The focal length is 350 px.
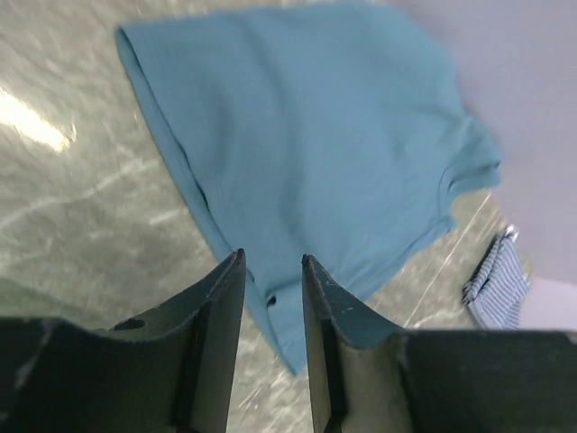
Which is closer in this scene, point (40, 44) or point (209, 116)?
point (40, 44)

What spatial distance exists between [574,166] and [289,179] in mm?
403

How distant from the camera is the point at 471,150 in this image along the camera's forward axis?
53.7 centimetres

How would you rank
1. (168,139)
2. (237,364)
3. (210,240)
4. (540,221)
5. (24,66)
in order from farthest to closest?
(540,221) → (237,364) → (210,240) → (168,139) → (24,66)

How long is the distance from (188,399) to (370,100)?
40.1 centimetres

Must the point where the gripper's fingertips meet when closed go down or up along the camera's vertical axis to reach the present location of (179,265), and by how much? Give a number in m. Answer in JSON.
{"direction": "down", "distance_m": 0.022}

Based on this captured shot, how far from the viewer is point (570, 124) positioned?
419 mm

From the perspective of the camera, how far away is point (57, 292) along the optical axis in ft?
0.823

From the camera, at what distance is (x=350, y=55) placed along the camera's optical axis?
382 millimetres

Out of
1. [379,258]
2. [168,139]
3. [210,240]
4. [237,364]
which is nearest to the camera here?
[168,139]

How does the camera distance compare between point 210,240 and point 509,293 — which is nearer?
point 210,240

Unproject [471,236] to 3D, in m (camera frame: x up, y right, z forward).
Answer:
(-0.031, 0.315, 0.597)

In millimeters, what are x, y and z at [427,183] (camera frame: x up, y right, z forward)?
(50, 199, 499)

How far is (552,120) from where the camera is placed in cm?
42.5

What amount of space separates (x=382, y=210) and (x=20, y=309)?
0.377 metres

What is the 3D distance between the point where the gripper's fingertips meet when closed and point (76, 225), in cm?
17.9

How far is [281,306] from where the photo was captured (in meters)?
0.373

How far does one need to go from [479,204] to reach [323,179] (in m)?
0.358

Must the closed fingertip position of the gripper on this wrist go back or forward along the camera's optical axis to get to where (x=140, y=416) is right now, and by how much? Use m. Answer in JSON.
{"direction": "back", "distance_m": 0.098}

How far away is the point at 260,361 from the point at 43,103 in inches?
11.59

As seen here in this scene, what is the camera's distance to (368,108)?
16.10 inches

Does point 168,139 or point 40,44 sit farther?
point 168,139

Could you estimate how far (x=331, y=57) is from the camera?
36.7cm

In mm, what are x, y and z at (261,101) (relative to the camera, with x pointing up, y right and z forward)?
(109, -23, 327)

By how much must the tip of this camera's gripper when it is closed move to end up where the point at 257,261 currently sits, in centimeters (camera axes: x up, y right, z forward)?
(-2.4, -2.3, 19.9)

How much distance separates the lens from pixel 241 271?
132mm

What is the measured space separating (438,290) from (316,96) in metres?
0.372
